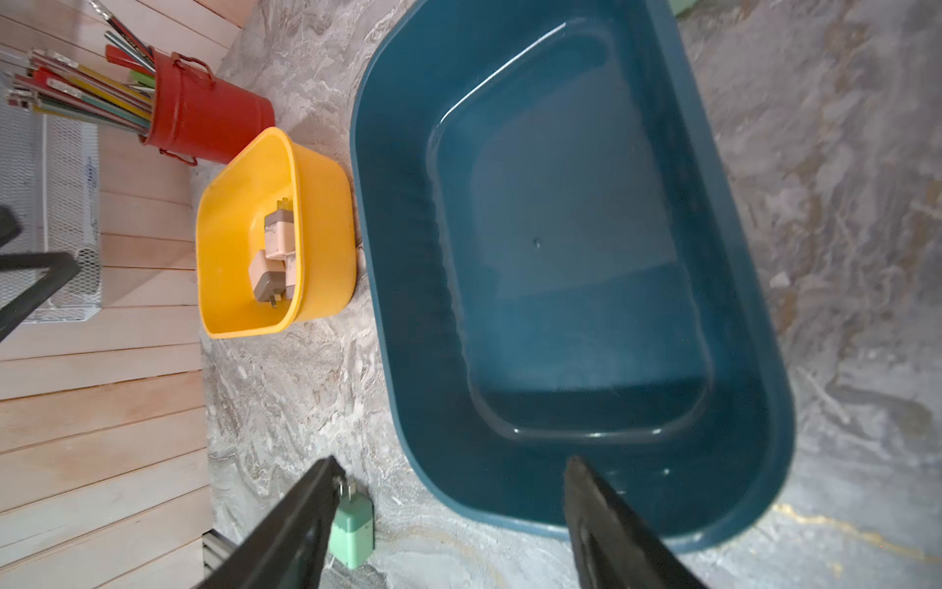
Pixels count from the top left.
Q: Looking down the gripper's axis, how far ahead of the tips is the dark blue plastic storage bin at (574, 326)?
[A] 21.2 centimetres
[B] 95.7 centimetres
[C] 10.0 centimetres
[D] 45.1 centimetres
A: C
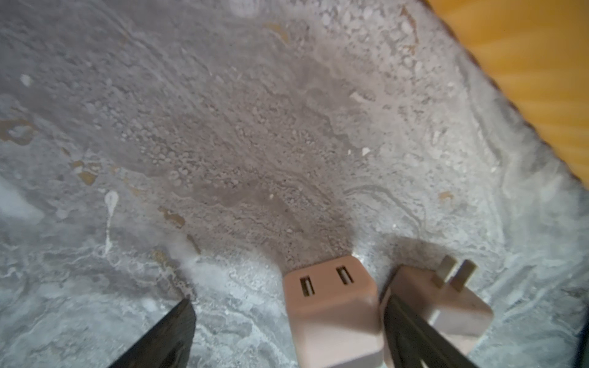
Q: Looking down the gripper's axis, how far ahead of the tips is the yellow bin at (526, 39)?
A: 0.7 centimetres
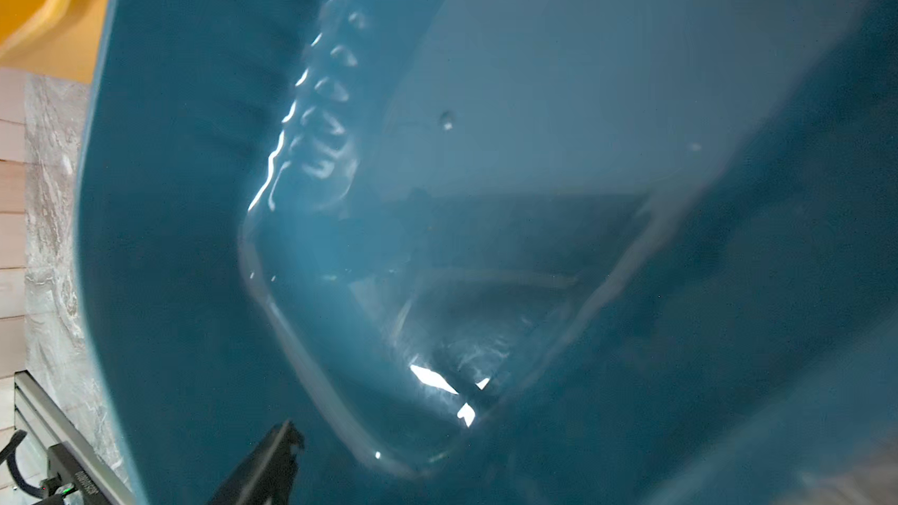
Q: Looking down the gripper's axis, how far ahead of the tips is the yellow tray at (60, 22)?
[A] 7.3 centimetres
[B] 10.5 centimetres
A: B
